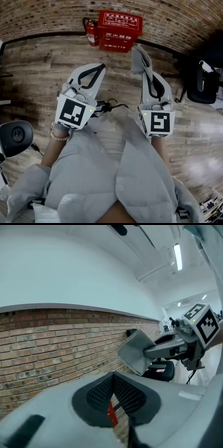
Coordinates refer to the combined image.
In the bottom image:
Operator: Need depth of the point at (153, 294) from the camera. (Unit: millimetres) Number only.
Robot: 2925
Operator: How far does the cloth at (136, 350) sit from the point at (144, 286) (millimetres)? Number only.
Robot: 3207
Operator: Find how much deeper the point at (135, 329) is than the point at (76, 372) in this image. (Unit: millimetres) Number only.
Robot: 619
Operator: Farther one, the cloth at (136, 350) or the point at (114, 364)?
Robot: point at (114, 364)
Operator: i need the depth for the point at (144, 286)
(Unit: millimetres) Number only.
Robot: 2385
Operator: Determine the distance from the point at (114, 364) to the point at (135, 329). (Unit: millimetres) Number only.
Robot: 690
